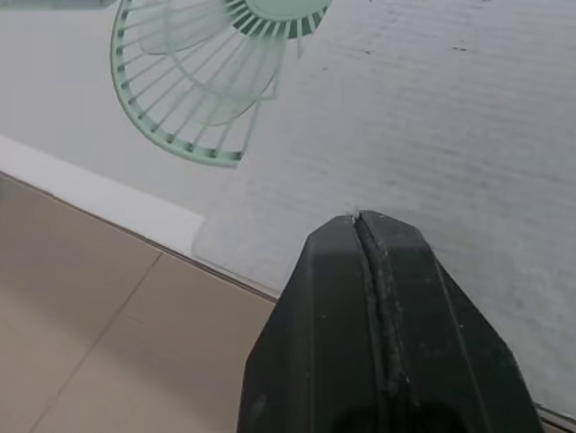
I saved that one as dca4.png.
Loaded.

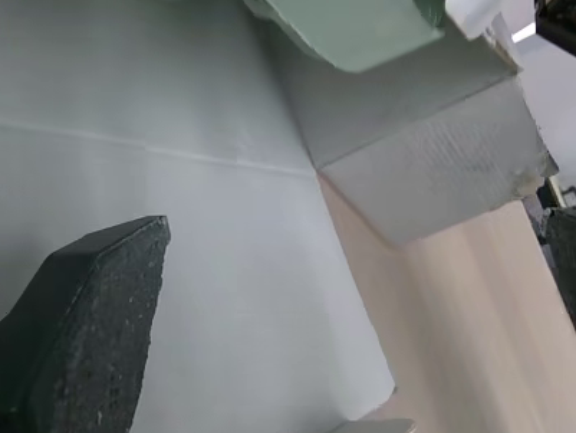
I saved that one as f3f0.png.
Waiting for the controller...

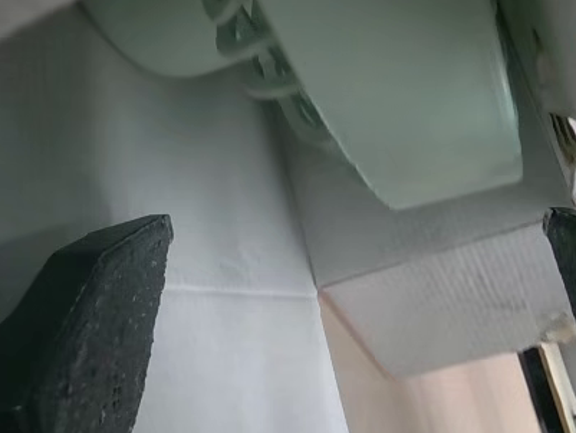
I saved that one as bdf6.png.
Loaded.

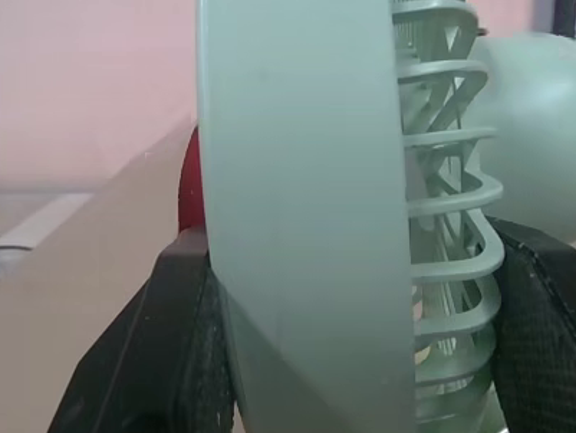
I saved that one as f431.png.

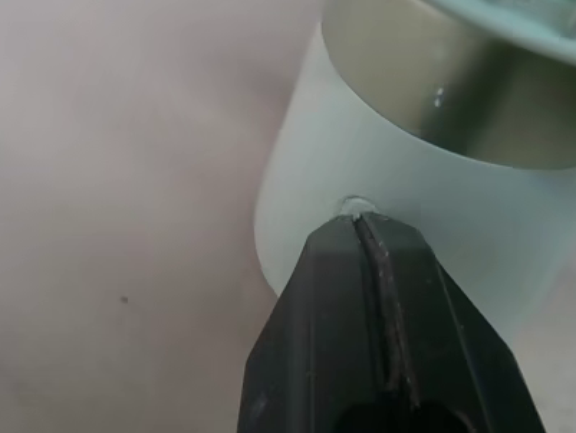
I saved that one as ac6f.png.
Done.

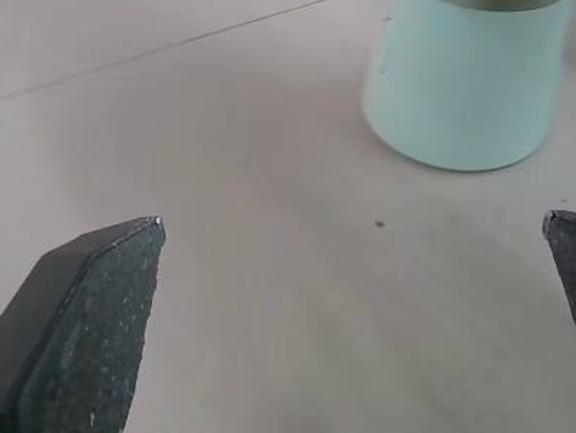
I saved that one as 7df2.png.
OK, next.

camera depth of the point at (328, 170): 24.0 centimetres
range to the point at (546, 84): 22.1 centimetres
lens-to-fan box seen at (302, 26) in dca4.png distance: 12.8 centimetres
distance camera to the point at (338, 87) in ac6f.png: 10.5 centimetres
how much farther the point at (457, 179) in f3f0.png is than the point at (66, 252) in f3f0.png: 19.1 centimetres
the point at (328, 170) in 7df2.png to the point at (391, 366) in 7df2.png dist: 9.1 centimetres
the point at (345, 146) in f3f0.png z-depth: 25.9 centimetres
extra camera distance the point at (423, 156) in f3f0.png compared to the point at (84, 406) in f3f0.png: 19.0 centimetres
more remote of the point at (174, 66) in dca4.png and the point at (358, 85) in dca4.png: the point at (174, 66) in dca4.png
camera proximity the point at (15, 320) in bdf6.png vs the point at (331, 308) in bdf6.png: the point at (15, 320) in bdf6.png
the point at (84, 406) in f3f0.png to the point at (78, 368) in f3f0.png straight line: 0.5 centimetres
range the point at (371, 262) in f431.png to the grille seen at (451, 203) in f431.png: 1.7 centimetres
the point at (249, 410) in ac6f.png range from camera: 6.2 centimetres
